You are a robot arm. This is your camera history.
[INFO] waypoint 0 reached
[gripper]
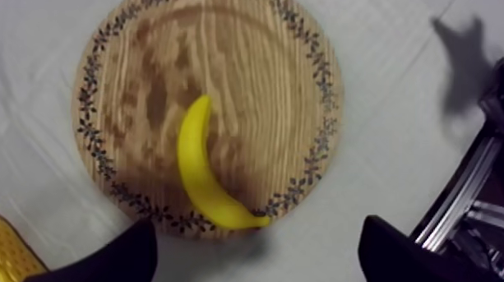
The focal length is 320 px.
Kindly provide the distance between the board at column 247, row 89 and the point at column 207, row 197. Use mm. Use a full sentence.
Between the board at column 247, row 89 and the point at column 207, row 197, the distance is 129mm.
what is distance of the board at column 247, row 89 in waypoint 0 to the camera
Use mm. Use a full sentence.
The depth of the board at column 247, row 89 in waypoint 0 is 358mm.
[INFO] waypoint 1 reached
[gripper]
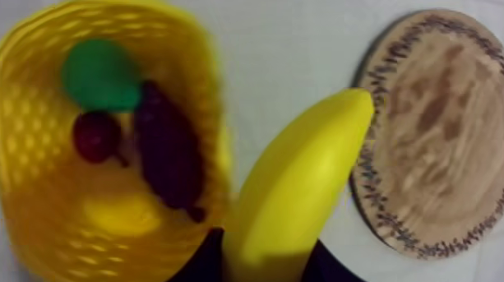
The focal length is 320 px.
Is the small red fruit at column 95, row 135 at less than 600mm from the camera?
yep
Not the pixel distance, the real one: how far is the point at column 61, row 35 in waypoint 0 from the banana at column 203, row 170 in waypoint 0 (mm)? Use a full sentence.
Taking depth into account, the point at column 61, row 35 in waypoint 0 and the banana at column 203, row 170 in waypoint 0 are 267mm apart.
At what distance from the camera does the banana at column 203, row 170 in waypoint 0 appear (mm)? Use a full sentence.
The banana at column 203, row 170 in waypoint 0 sits 337mm from the camera.
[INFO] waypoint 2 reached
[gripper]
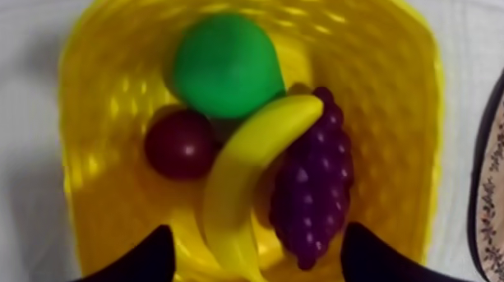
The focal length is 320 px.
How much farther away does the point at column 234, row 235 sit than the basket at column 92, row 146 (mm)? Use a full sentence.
The additional distance from the camera to the point at column 234, row 235, beyond the basket at column 92, row 146, is 40mm.
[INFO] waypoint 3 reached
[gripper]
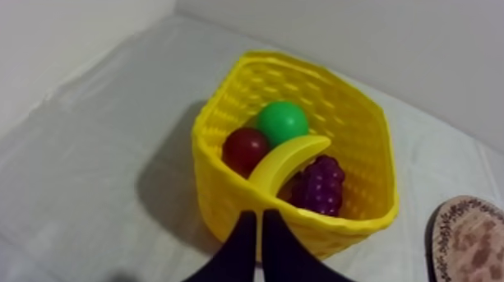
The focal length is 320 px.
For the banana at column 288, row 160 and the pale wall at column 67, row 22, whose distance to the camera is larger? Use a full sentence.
Of the banana at column 288, row 160 and the pale wall at column 67, row 22, the one with the larger depth is the pale wall.
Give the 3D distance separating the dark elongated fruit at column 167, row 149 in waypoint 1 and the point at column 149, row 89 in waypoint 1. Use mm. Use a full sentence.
The distance from the dark elongated fruit at column 167, row 149 in waypoint 1 to the point at column 149, row 89 in waypoint 1 is 53mm.
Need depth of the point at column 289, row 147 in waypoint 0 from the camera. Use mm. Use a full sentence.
The point at column 289, row 147 in waypoint 0 appears at a camera distance of 355mm.
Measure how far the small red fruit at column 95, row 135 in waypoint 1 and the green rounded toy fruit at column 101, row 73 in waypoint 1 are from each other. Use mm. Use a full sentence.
The real-world distance between the small red fruit at column 95, row 135 in waypoint 1 and the green rounded toy fruit at column 101, row 73 in waypoint 1 is approximately 59mm.
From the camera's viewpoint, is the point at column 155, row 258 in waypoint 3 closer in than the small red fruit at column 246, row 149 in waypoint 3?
yep
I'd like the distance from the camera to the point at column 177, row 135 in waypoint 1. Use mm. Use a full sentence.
The distance from the camera to the point at column 177, row 135 in waypoint 1 is 258mm.
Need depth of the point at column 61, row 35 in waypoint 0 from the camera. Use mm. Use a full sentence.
The estimated depth of the point at column 61, row 35 in waypoint 0 from the camera is 353mm.
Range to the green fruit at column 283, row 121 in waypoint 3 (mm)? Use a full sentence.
From the look of it, the green fruit at column 283, row 121 in waypoint 3 is 360mm from the camera.
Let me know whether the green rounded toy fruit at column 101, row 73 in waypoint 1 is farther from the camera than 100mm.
yep
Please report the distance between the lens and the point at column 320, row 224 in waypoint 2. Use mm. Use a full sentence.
The range from the camera to the point at column 320, row 224 in waypoint 2 is 196mm.
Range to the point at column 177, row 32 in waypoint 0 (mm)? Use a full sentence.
The point at column 177, row 32 in waypoint 0 is at a depth of 358mm.
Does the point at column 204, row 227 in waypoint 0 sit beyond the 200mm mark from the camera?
yep
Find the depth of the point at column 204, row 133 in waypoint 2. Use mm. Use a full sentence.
The depth of the point at column 204, row 133 in waypoint 2 is 206mm.
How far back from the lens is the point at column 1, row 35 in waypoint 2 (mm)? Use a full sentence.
Along the camera's viewing axis, the point at column 1, row 35 in waypoint 2 is 226mm out.
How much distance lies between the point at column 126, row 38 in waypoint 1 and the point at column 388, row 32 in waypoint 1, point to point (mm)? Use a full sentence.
The 3D distance between the point at column 126, row 38 in waypoint 1 and the point at column 388, row 32 in waypoint 1 comes to 275mm.
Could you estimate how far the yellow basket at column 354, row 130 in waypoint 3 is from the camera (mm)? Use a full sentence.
The range from the camera to the yellow basket at column 354, row 130 in waypoint 3 is 375mm.
